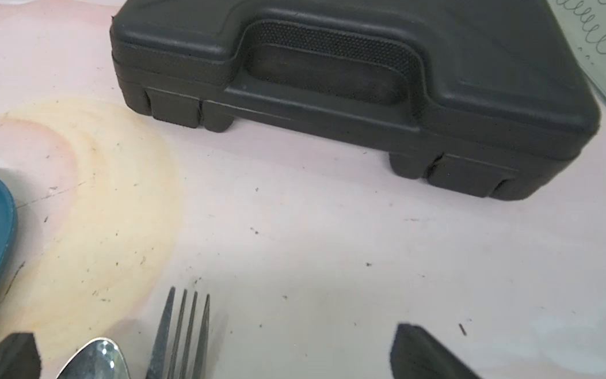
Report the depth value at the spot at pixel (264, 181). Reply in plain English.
The distance from the camera to the spot at pixel (264, 181) comes out to 21.9 centimetres.

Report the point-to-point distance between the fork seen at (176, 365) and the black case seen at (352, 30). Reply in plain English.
As the crow flies, the fork seen at (176, 365) to the black case seen at (352, 30) is 17.3 centimetres.

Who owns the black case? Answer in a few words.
Can't tell from the photo.

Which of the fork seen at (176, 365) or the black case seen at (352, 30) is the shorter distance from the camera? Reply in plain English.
Out of the fork seen at (176, 365) and the black case seen at (352, 30), closest to the camera is the fork.

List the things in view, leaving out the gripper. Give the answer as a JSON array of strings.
["black case", "fork", "spoon", "blue object at the left edge", "paper or card with looping lines at the top right corner", "pale pink and yellow surface"]

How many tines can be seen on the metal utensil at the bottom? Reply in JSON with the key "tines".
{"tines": 4}

